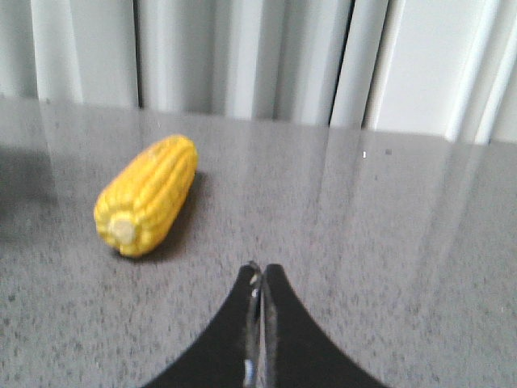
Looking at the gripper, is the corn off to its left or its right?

Left!

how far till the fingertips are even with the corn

0.132 m along the approach axis.

